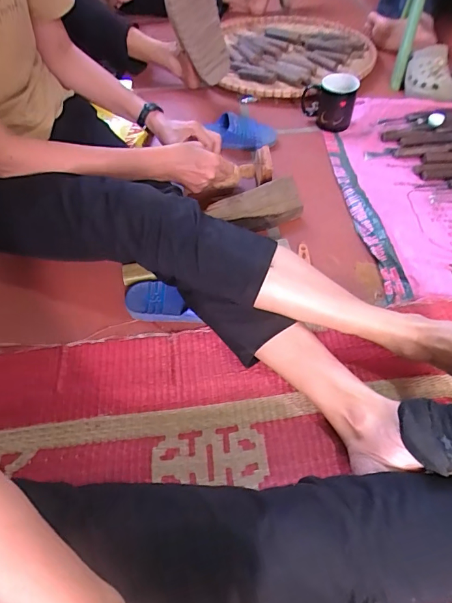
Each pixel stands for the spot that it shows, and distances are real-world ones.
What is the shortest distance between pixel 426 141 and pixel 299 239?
0.388 m

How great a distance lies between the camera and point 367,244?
681 mm

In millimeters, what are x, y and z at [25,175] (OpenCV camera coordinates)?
(-286, -179, 568)

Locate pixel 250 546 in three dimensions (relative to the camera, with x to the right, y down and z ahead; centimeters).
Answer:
(2.1, 21.1, 34.5)

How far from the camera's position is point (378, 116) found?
0.899m

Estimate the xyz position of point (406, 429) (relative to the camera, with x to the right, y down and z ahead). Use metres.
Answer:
(0.187, 0.133, 0.416)

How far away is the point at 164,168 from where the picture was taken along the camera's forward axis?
0.637m

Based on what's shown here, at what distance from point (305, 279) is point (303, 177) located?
389 millimetres

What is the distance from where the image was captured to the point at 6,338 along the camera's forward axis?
611mm

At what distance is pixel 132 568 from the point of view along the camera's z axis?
1.095 ft

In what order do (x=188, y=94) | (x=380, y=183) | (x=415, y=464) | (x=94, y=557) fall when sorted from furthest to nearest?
(x=188, y=94) > (x=380, y=183) > (x=415, y=464) > (x=94, y=557)

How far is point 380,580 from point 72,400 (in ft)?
1.336

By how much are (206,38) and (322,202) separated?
437mm

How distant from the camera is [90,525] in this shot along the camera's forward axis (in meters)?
0.352

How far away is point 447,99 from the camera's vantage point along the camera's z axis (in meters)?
0.897

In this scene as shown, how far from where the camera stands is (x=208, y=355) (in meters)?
0.582

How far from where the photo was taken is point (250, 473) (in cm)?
48.8

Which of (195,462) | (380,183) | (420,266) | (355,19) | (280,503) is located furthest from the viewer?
(355,19)

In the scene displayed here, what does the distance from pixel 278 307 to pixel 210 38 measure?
665mm

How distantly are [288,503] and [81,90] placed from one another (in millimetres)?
765

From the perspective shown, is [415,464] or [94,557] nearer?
[94,557]

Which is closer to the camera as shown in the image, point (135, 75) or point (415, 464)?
point (415, 464)

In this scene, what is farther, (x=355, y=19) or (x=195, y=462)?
(x=355, y=19)
